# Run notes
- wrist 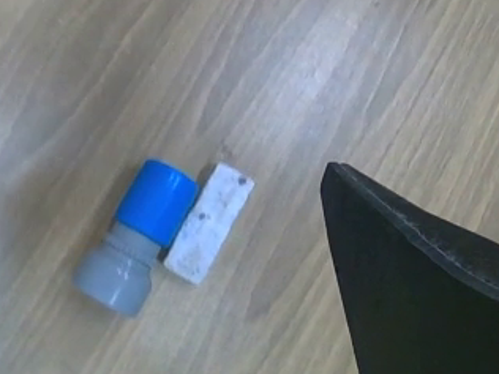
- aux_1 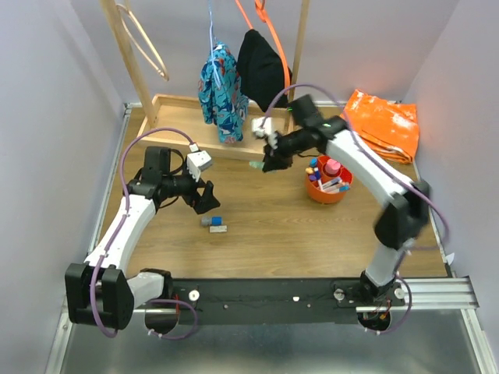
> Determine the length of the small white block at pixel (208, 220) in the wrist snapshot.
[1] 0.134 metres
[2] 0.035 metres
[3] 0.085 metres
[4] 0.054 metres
4
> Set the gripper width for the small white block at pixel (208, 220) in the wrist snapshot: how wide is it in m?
0.020 metres
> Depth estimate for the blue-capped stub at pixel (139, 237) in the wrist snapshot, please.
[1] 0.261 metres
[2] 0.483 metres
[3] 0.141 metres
1
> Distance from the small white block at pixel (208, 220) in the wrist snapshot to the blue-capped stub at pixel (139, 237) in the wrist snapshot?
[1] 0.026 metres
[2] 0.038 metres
2
